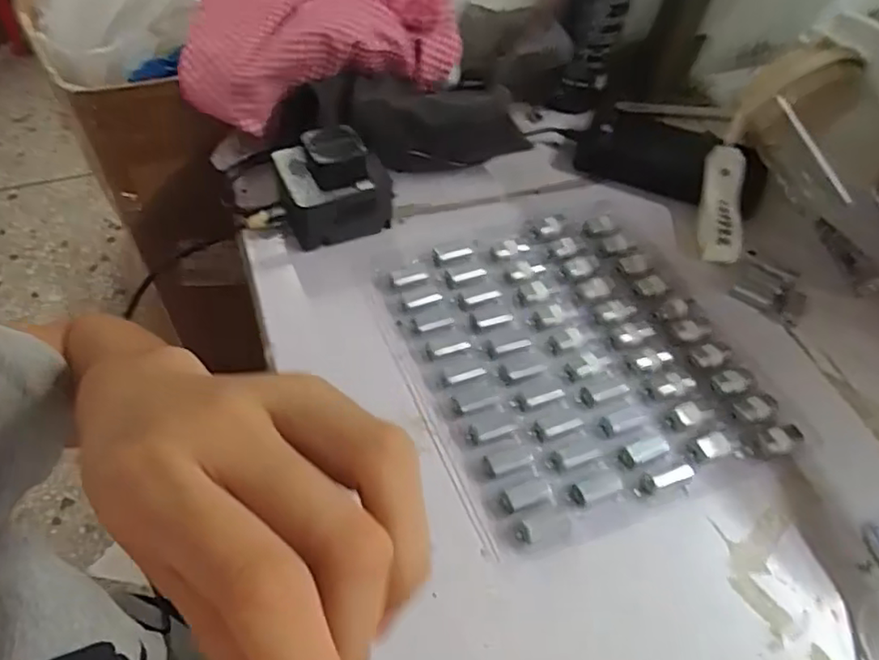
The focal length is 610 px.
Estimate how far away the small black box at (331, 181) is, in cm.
48.4
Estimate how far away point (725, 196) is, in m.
0.488
